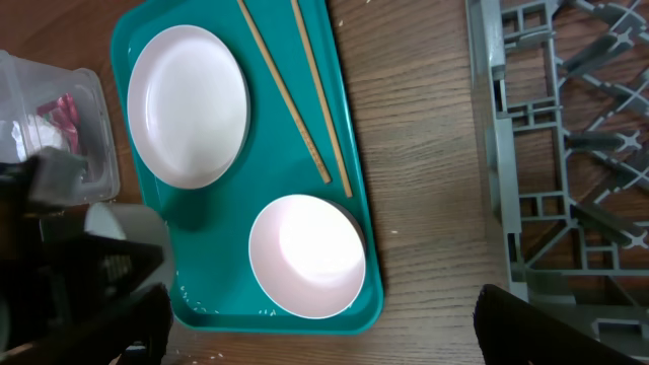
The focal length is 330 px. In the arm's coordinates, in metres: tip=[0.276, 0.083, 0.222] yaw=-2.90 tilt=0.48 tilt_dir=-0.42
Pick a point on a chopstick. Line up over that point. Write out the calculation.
Chopstick: at (302, 130)
Where the gripper would land: (416, 187)
Offset right in the picture ≈ -0.115 m
Offset up in the picture ≈ 0.053 m
Picture right, in the arm's axes = (cos(yaw), sin(yaw)) = (cos(-2.90), sin(-2.90)) = (-0.971, -0.239)
Picture up, in the arm's axes = (-sin(yaw), cos(yaw)) = (0.239, -0.971)
Move = offset right * picture right + offset up * picture up = -0.115 * (-0.971, -0.239) + 0.053 * (0.239, -0.971) = (0.124, -0.024) m
Goal = tip + move = (0.276, 0.083) + (0.124, -0.024) = (0.400, 0.059) m
Length of the move = sqrt(0.124^2 + (-0.024)^2) = 0.126 m
Lined up before the move (within 0.02 m)? 0.126 >= 0.02, so no
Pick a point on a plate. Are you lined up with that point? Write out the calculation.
Plate: at (188, 104)
Where the gripper would land: (416, 187)
Offset right in the picture ≈ -0.270 m
Offset up in the picture ≈ 0.083 m
Picture right, in the arm's axes = (cos(yaw), sin(yaw)) = (cos(-2.90), sin(-2.90)) = (-0.971, -0.239)
Picture up, in the arm's axes = (-sin(yaw), cos(yaw)) = (0.239, -0.971)
Move = offset right * picture right + offset up * picture up = -0.270 * (-0.971, -0.239) + 0.083 * (0.239, -0.971) = (0.282, -0.016) m
Goal = tip + move = (0.276, 0.083) + (0.282, -0.016) = (0.558, 0.067) m
Length of the move = sqrt(0.282^2 + (-0.016)^2) = 0.282 m
Lined up (within 0.02 m)? 0.282 >= 0.02, so no
